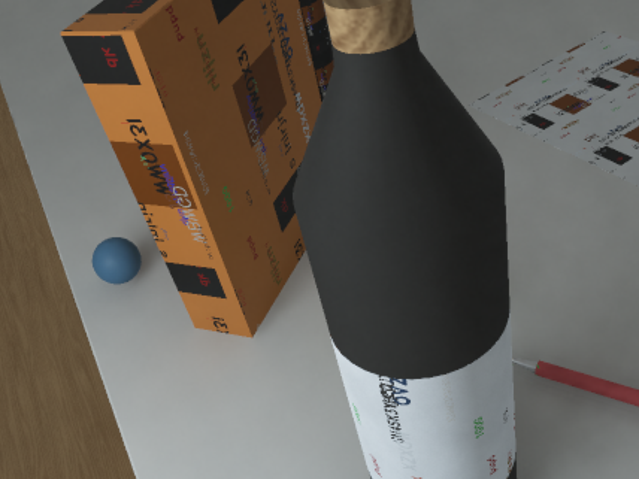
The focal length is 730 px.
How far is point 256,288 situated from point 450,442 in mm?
263

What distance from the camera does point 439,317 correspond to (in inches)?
11.63

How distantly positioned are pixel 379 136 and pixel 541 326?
31.8cm

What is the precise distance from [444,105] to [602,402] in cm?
28.8

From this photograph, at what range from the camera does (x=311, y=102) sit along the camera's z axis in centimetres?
63.4

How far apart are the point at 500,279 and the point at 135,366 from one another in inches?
14.35

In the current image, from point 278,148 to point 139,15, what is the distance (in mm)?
175

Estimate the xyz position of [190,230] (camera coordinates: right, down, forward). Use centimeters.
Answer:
(-9.1, -0.6, 52.2)

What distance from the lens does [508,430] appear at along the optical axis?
376mm

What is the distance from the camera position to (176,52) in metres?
0.461

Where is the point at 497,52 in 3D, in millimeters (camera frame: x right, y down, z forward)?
(210, -219, 867)

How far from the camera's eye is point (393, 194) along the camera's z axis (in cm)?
26.7

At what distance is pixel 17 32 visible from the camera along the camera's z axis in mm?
1254

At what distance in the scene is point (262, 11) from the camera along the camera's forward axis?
547mm

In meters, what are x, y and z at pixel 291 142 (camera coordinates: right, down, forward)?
(-0.023, -0.080, 0.609)

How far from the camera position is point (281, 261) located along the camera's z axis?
613mm

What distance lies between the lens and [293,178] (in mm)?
618
